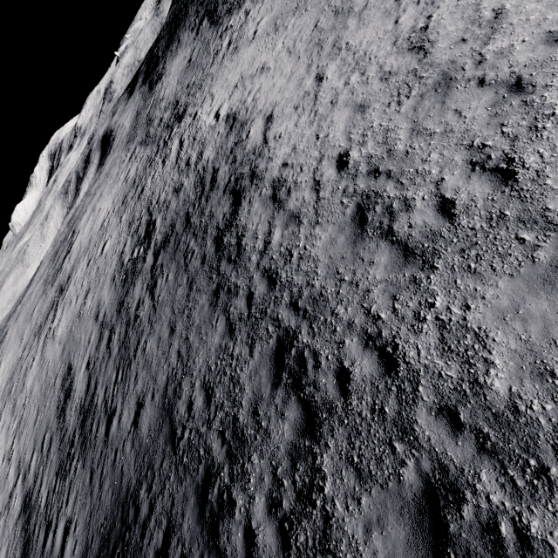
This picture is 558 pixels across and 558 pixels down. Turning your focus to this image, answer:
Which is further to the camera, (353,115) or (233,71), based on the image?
(233,71)

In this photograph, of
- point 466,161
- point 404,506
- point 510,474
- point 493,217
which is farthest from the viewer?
point 466,161

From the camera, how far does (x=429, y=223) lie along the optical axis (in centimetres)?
585

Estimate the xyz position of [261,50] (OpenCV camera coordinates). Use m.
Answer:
(-1.19, -15.28, 18.62)

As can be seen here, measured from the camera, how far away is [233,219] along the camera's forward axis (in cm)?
1155

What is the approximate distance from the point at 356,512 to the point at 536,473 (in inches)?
111

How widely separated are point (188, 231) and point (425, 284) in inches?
461

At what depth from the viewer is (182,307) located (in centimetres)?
1186

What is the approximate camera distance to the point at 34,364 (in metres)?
26.0

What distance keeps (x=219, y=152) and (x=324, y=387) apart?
14133 millimetres

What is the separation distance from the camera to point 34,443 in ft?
65.7

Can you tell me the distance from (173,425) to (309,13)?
2140 centimetres

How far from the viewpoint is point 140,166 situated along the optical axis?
28.7 metres

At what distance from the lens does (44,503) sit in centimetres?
1606

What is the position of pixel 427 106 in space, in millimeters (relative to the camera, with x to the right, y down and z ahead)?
(3813, -4417, 7156)

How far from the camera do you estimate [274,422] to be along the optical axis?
22.0 ft

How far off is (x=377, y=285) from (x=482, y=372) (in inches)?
95.6

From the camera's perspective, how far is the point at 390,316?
565 centimetres

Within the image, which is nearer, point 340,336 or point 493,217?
point 493,217

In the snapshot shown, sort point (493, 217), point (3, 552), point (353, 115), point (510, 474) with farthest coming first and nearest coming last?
point (3, 552) → point (353, 115) → point (493, 217) → point (510, 474)

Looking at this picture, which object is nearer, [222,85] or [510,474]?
[510,474]

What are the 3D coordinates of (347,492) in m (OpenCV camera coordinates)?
(1.25, 3.88, 5.08)

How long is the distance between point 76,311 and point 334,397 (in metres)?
25.2
